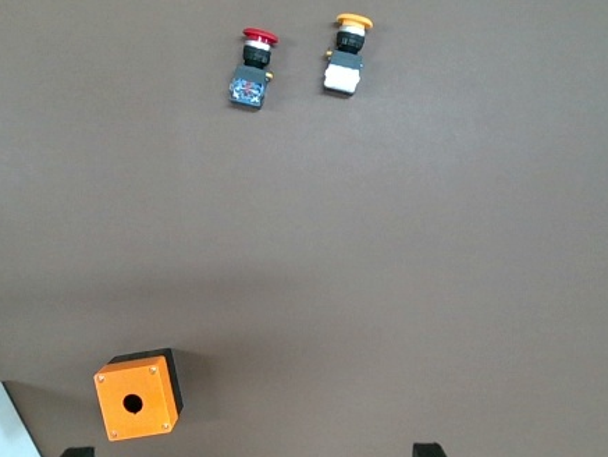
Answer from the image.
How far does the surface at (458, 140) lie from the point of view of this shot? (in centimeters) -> About 61.0 cm.
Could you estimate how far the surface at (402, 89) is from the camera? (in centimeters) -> About 60.4 cm.
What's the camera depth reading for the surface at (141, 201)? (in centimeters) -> About 61.2 cm.
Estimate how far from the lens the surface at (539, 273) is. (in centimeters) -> About 62.4 cm.
